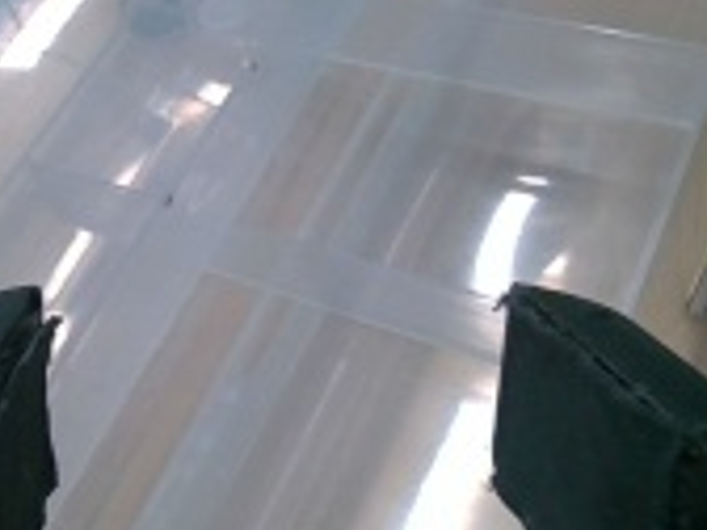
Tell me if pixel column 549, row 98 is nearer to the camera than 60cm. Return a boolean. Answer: true
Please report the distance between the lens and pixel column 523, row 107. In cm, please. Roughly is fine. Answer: approx. 42cm
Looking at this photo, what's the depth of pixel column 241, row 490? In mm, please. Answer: approx. 333mm
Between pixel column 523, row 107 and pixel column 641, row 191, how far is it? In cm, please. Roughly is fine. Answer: approx. 6cm
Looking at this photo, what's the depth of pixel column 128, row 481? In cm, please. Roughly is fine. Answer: approx. 34cm
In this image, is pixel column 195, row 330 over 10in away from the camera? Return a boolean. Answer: true
